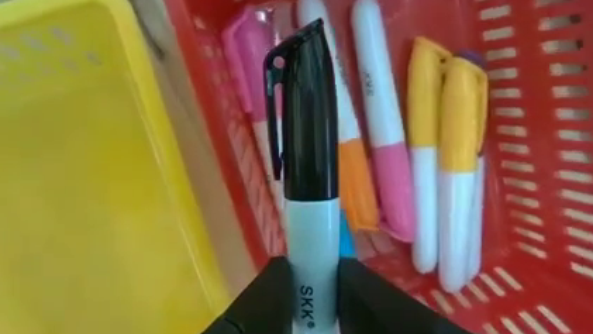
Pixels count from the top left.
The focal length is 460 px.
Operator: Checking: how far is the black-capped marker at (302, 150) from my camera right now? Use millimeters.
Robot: About 93 millimeters.
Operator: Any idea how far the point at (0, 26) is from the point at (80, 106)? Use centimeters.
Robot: About 5.9 centimeters.
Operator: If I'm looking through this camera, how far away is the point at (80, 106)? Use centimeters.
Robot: About 15.5 centimeters.
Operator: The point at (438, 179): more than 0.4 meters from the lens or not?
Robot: Nope.
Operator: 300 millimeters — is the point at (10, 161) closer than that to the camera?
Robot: Yep.
